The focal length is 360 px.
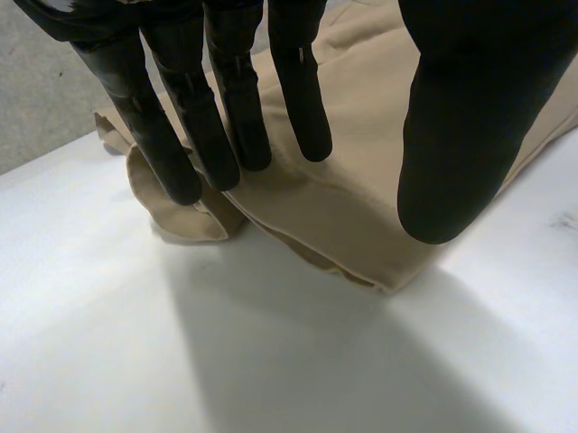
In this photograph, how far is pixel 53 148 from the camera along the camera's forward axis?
0.61 meters

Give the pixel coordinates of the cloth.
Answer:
(342,207)

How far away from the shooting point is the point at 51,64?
563 mm

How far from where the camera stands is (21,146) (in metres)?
0.59

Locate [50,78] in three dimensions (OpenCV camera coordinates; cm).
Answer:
(-38.8, -23.0, 56.9)

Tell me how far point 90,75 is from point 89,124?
0.08 meters

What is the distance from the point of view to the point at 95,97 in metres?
0.61

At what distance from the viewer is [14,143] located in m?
0.58

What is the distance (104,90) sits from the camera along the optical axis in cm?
60.9

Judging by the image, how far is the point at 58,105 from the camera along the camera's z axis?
0.59m

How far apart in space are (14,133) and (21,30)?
15.8 centimetres

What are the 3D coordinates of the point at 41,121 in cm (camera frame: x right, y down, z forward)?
(-41.4, -16.4, 58.6)

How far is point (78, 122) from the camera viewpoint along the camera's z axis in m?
0.61
